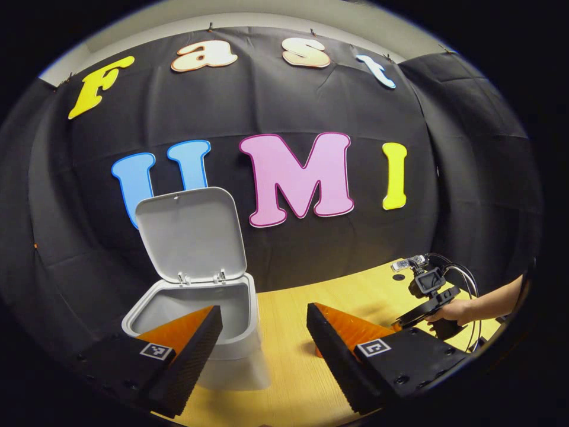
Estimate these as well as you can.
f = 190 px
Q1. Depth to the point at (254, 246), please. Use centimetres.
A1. Around 61.0 cm.

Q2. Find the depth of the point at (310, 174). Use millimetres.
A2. Around 567 mm.

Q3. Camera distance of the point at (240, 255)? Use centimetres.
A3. Around 33.2 cm.

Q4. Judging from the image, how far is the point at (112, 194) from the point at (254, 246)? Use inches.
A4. Around 20.5 in.

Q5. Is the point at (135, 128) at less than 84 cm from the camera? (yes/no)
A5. Yes.

